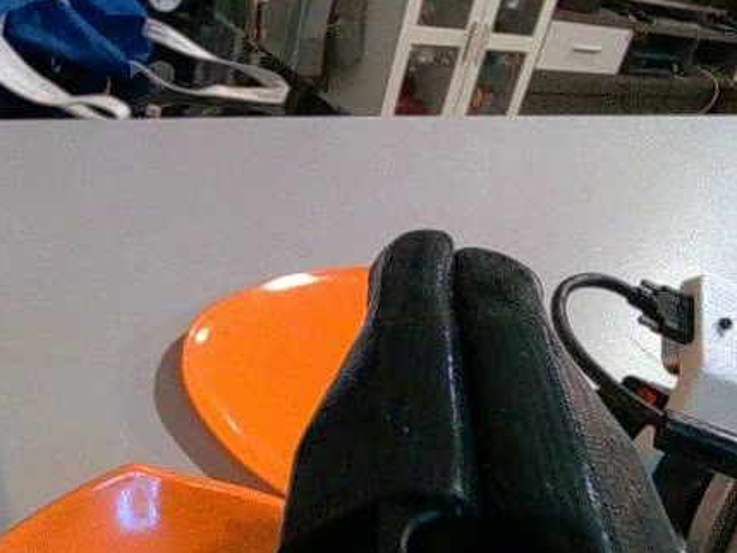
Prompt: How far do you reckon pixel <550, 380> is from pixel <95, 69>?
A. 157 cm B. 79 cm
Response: B

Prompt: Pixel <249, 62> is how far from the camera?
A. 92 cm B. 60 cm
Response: A

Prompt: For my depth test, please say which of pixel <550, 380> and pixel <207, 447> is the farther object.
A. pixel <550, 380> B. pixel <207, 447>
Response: B

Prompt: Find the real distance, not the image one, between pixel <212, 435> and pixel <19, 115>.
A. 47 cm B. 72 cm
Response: A

